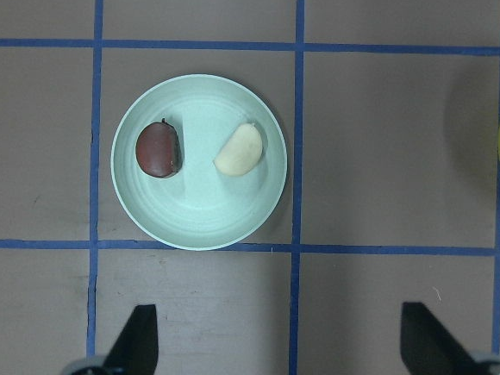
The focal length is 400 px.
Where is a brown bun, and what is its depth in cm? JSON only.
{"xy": [159, 149], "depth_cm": 43.6}
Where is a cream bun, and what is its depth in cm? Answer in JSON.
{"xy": [239, 151], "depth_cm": 44.1}
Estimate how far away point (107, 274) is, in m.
0.482
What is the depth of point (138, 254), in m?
0.482
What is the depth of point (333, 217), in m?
0.480
